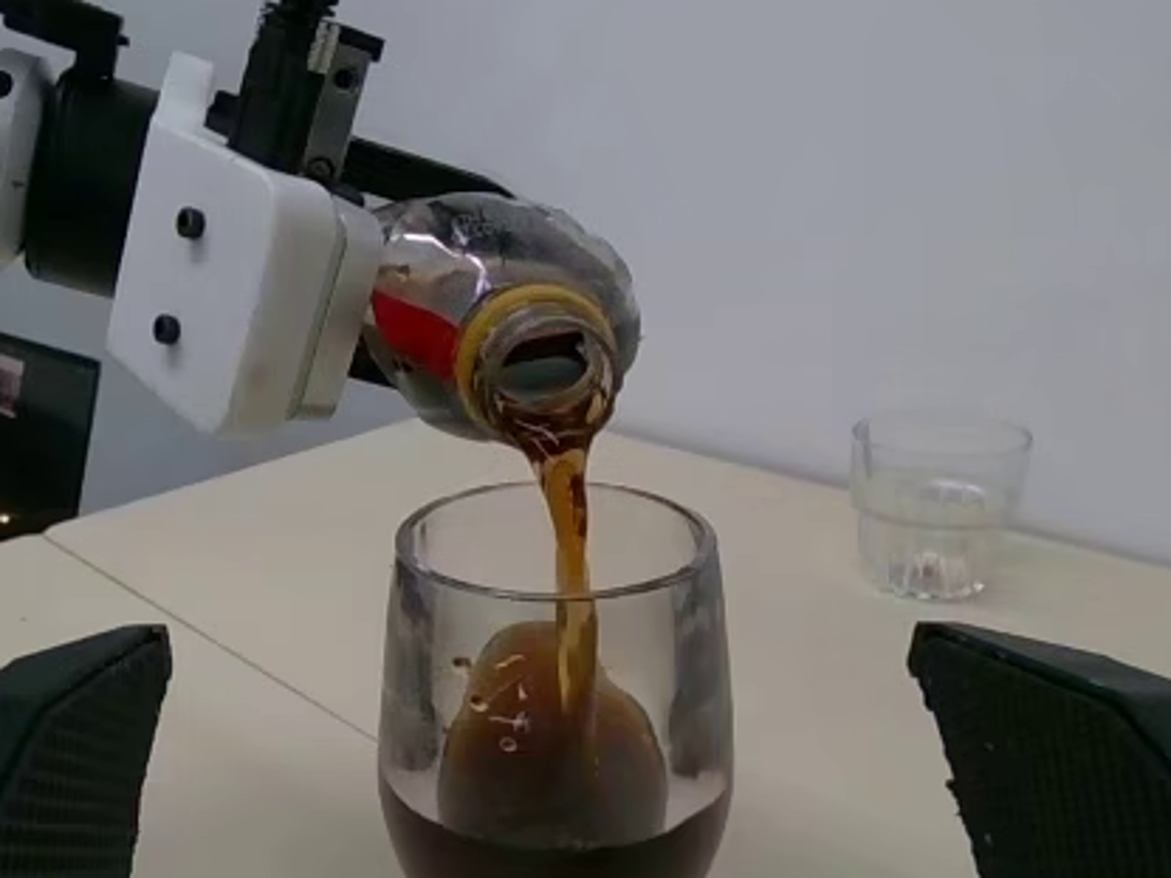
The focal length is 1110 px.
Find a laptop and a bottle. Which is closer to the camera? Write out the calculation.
Laptop: pixel (7, 405), depth ≈ 95.2 cm
Bottle: pixel (503, 314), depth ≈ 20.2 cm
Comparison: 20.2 < 95.2
Closer to the camera: bottle
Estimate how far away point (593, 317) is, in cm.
20.3
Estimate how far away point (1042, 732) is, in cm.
8.2
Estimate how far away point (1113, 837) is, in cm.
7.3
